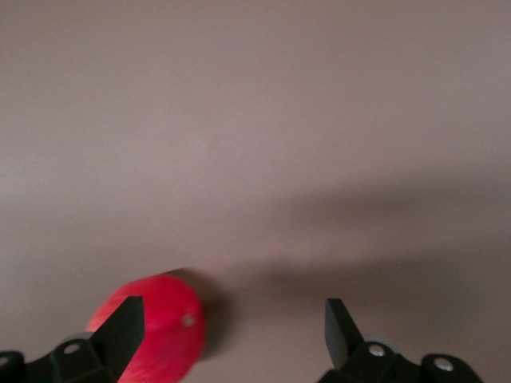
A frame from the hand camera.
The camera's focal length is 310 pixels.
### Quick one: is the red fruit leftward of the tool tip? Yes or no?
yes

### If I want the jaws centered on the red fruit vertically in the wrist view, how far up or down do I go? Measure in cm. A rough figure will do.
4 down

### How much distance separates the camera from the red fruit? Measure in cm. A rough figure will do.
19

